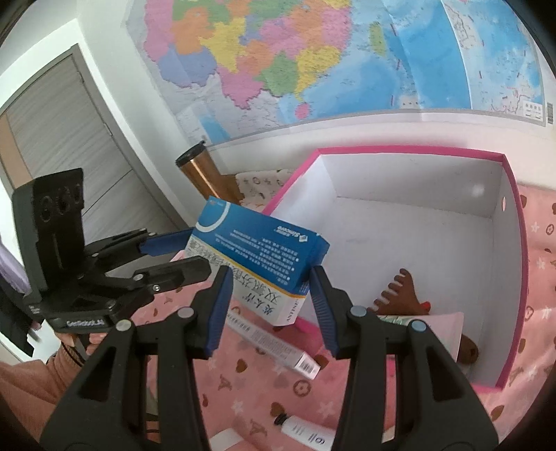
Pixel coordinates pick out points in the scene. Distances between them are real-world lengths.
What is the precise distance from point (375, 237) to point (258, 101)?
0.326 meters

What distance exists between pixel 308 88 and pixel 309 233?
0.279m

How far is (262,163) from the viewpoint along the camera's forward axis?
518mm

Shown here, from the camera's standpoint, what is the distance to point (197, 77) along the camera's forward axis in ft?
1.383

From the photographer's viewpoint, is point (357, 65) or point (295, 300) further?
point (357, 65)

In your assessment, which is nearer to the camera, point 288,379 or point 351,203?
point 288,379

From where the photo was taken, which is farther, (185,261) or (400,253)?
(400,253)

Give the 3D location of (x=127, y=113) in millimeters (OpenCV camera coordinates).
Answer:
(-849, -623, 949)

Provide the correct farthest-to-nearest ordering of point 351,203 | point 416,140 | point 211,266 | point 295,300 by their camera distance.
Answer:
point 351,203
point 416,140
point 211,266
point 295,300

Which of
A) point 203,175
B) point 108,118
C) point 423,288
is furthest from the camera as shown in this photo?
point 108,118

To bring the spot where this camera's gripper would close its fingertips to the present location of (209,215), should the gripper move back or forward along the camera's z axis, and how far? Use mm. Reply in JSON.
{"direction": "forward", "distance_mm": 39}

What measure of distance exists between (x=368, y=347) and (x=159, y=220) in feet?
4.948

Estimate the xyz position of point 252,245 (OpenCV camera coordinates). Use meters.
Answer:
(-0.011, 0.017, 0.133)

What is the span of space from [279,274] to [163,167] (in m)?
1.242

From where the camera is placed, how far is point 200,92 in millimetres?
459

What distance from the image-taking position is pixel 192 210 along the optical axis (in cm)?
134.9

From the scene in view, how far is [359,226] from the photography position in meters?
0.309

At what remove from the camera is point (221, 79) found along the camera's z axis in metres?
0.386

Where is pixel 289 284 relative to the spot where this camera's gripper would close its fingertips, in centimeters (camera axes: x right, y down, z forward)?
(1.0, 0.0, -1.7)

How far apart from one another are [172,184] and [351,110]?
48.70 inches

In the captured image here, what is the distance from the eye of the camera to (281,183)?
46.9 cm

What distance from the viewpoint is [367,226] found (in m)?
0.301

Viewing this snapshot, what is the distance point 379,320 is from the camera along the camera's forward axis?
67 mm

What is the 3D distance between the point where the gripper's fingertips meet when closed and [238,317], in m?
0.118

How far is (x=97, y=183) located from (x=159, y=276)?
53.68 inches

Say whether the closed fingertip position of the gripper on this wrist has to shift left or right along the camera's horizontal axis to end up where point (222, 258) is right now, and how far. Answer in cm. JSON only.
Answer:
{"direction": "left", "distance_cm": 3.4}

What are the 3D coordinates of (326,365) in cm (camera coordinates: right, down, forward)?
(6.2, 16.2, 18.7)
